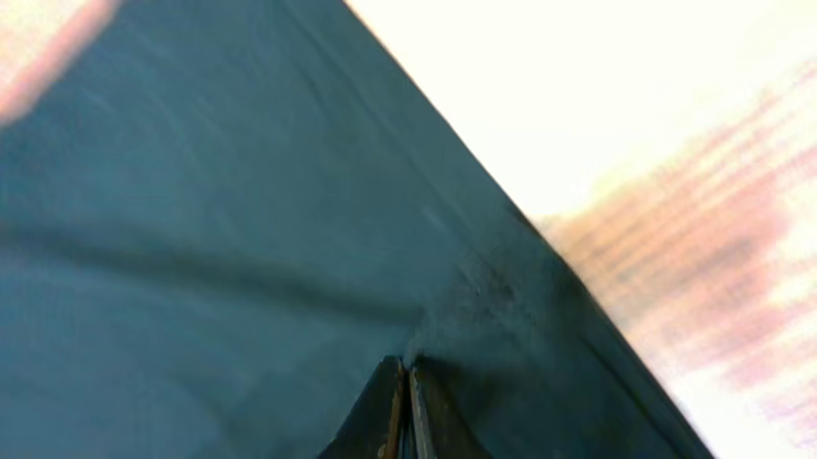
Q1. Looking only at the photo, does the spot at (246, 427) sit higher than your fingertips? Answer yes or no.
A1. No

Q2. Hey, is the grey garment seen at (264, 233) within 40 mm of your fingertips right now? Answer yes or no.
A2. No

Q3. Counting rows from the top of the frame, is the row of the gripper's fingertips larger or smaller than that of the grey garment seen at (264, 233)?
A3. Larger

